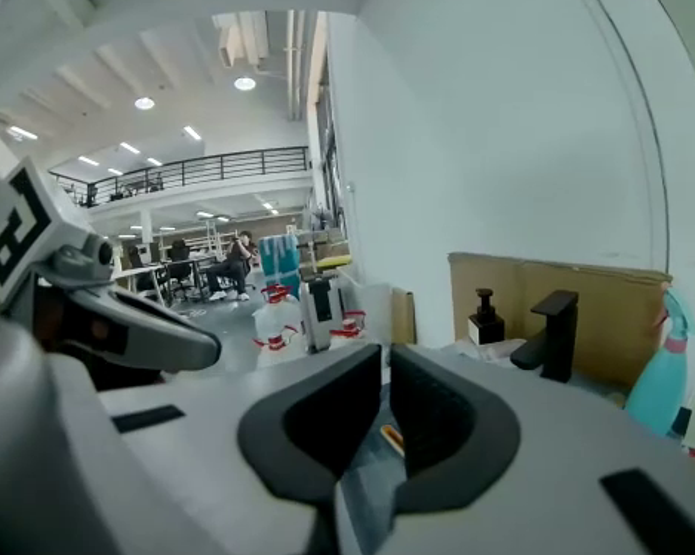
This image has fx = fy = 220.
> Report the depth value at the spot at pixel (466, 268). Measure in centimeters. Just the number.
62.2
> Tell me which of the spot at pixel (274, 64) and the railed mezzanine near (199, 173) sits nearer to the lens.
spot at pixel (274, 64)
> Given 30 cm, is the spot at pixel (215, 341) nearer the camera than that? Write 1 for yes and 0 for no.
1
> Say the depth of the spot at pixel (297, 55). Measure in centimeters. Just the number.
307.7
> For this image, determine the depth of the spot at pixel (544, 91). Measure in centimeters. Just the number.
23.8
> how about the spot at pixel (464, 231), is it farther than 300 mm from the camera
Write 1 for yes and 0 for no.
1
